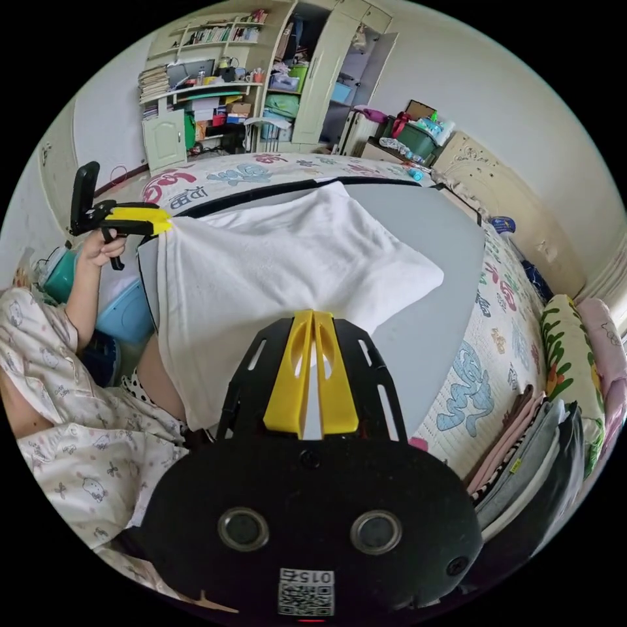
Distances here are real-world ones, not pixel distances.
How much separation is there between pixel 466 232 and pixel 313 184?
0.74 metres

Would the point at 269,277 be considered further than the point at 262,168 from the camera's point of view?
No

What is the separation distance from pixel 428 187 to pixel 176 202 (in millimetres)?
1449

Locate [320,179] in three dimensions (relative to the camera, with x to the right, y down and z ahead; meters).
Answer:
(0.020, -0.437, 0.485)

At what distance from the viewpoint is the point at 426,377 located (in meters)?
0.24

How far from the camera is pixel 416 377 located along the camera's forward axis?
0.772 ft

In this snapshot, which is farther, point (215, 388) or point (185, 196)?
point (185, 196)

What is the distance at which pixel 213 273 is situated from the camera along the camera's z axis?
0.22 metres

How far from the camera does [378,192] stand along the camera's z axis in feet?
1.72

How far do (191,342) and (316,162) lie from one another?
0.81m

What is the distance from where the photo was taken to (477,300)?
1.264ft

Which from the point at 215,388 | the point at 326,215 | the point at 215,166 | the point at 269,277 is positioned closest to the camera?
the point at 215,388

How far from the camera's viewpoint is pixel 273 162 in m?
0.52

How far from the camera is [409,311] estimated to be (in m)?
0.28

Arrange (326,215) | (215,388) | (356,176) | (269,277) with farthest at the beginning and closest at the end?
(356,176) → (326,215) → (269,277) → (215,388)

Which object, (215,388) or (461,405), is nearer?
(215,388)

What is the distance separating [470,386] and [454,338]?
0.10 m

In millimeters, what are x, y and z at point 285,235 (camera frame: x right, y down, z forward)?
(-44, -129, 268)

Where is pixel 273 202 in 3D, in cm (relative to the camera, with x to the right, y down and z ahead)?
(-8.6, -25.0, 34.7)

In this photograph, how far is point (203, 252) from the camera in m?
0.23

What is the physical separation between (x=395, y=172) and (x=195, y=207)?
1.16 m

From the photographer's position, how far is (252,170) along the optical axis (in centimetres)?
46.0

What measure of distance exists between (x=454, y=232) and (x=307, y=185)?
60.5 centimetres
